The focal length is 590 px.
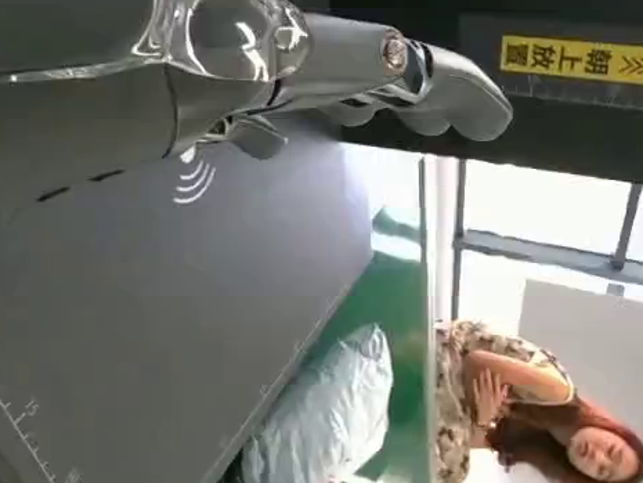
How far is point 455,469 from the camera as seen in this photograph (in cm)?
148.3

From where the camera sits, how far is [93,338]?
272 mm

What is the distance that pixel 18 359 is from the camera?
237mm

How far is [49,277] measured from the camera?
24.4 centimetres

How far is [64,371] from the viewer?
260 millimetres

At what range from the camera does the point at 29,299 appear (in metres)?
0.238

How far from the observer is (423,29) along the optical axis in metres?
0.369

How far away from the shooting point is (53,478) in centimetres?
26.5

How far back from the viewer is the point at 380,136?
42.0 cm
